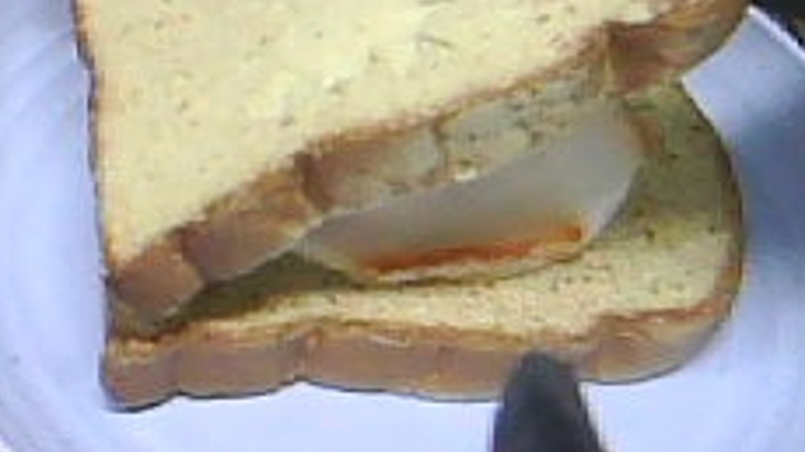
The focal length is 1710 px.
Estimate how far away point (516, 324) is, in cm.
34.8
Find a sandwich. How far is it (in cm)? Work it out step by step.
Location: (407, 152)
Edges: (92, 80), (740, 17)
Size in the image = sqrt((740 - 92)^2 + (80 - 17)^2) = 651 px
Physical size ≈ 12.7 cm
Distance from the camera = focal length * physical size / size in the image = 1710 * 12.7 / 651 = 33.4 cm
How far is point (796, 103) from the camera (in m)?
0.40
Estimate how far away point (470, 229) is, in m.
0.35
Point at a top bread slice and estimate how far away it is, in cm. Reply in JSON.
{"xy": [344, 5], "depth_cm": 33.8}
